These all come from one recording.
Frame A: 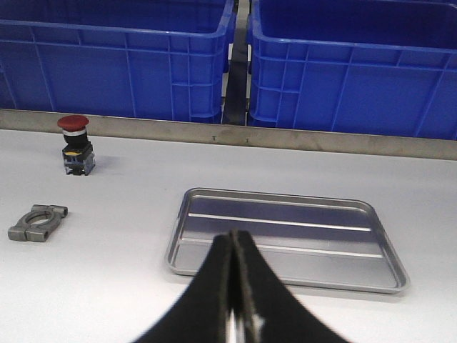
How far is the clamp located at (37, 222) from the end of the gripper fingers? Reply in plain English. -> 0.345m.
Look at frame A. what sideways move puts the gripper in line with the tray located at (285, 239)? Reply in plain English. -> For the tray located at (285, 239): 0.062m to the right.
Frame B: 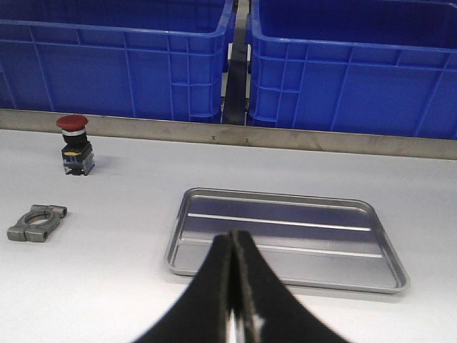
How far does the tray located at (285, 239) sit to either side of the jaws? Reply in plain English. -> Probably 0.062m to the right.
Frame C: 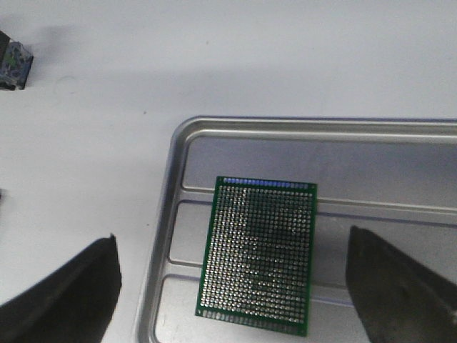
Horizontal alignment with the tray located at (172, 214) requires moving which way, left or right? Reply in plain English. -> The tray located at (172, 214)? left.
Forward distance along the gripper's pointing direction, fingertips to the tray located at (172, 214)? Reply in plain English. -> Approx. 0.090m.
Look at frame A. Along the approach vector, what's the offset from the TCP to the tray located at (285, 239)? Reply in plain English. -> About 0.230m along the axis.
